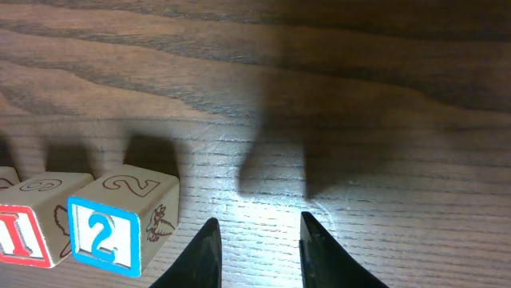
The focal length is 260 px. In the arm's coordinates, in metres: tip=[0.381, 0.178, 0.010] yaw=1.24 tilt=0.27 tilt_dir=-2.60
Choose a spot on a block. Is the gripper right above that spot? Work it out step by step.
Block: at (123, 208)
Spot straight below the gripper: (261, 212)
Error right in the image ≈ -0.043 m
Error up in the image ≈ 0.013 m
Image right, in the arm's axes = (cos(yaw), sin(yaw)) = (cos(1.24), sin(1.24)) = (0.325, 0.946)
Image up, in the arm's axes = (-sin(yaw), cos(yaw)) = (-0.946, 0.325)
Move = error right × image right + error up × image up = -0.043 × (0.325, 0.946) + 0.013 × (-0.946, 0.325) = (-0.026, -0.036) m
Target = tip + move = (0.381, 0.178) + (-0.026, -0.036) = (0.355, 0.142) m
Length of the move = √((-0.026)² + (-0.036)²) = 0.044 m
Lined up (within 0.02 m)? 0.044 ≥ 0.02, so no
